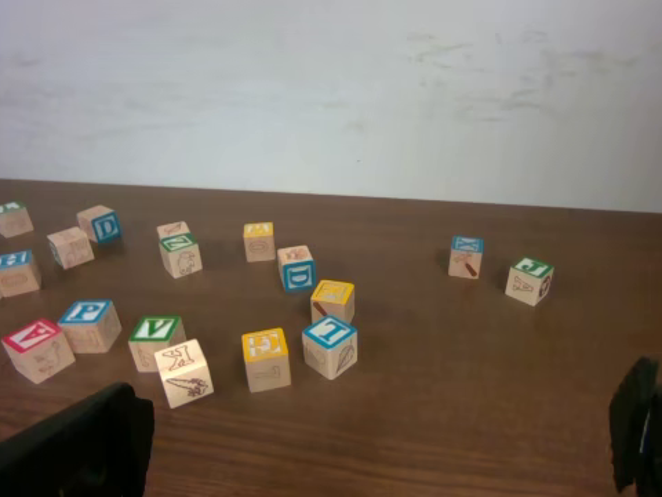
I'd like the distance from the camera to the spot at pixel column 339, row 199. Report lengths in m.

The camera is 0.634 meters from the spot at pixel column 339, row 199.

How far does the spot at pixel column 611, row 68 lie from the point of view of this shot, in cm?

That's 50.9 centimeters.

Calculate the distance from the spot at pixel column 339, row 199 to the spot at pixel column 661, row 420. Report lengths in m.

Around 0.570 meters.

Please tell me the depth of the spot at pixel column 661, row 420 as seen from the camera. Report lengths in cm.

It's about 7.4 centimeters away.

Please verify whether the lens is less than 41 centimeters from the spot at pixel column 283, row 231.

no

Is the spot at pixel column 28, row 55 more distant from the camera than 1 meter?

no

